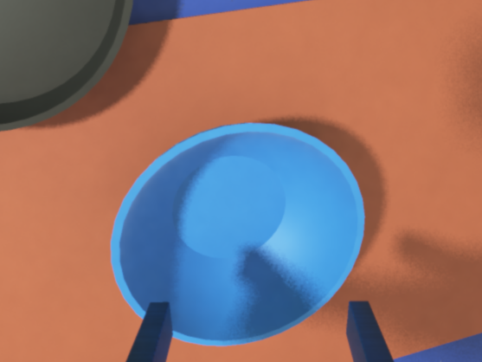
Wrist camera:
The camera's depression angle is 63°.
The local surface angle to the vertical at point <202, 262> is 52°.
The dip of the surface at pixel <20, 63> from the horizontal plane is 0°.
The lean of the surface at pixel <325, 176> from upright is 26°.
